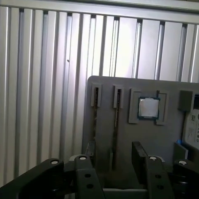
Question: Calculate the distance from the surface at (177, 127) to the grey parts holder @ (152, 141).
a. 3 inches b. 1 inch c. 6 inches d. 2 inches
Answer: d. 2 inches

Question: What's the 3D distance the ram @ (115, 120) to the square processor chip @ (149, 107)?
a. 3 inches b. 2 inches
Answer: b. 2 inches

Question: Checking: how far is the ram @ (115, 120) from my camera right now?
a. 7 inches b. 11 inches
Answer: b. 11 inches

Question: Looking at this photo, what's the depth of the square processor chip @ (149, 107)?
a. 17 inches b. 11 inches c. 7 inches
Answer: b. 11 inches

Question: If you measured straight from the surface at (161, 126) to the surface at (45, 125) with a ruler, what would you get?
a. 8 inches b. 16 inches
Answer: a. 8 inches

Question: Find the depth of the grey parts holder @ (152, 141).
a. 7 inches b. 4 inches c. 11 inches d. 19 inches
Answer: c. 11 inches

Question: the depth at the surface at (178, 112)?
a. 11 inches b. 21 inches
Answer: a. 11 inches

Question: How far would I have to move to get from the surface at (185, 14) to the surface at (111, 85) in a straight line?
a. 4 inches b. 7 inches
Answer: b. 7 inches

